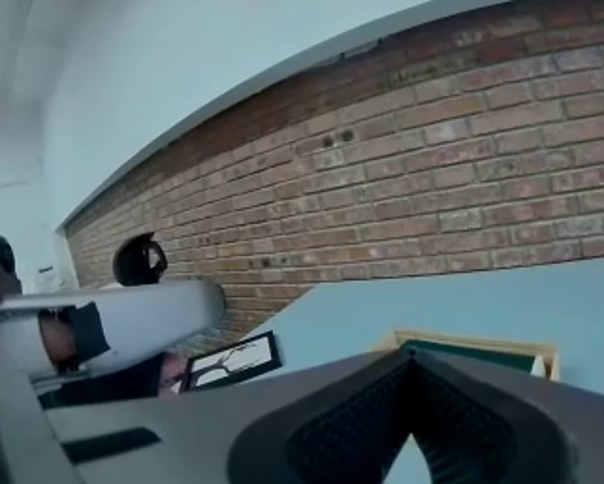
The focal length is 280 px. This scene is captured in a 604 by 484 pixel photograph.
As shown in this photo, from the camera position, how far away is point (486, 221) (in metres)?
0.59

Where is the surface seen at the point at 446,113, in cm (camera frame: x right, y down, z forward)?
(33.7, -31.9, 59.0)

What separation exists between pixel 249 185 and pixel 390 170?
1.816ft

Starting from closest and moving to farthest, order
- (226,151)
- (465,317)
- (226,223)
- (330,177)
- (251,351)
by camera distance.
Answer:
(465,317) < (251,351) < (330,177) < (226,151) < (226,223)

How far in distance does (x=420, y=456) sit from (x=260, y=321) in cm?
104.4

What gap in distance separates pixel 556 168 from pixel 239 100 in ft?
3.24

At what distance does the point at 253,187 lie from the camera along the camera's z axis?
1.07 m

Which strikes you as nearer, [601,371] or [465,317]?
[601,371]

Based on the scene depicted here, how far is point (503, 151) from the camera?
0.53 meters

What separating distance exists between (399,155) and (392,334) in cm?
49.7

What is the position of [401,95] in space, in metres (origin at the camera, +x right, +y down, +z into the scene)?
(0.237, -0.385, 0.651)

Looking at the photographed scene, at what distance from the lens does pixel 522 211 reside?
53.2 cm

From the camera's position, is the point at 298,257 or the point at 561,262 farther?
the point at 298,257

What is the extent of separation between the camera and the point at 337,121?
0.79 m

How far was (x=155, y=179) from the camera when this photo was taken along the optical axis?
154.1 cm

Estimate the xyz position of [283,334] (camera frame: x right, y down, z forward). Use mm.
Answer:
(-49, 209, 672)

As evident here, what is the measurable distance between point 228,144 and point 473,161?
0.88 metres

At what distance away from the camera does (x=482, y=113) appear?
0.54 m

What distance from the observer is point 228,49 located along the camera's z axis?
82.2 centimetres

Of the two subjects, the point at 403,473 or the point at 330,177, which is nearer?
the point at 403,473

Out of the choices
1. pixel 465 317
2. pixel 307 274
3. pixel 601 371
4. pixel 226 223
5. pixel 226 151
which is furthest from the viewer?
pixel 226 223

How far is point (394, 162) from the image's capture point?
0.71 meters

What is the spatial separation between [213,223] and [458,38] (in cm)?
112.8
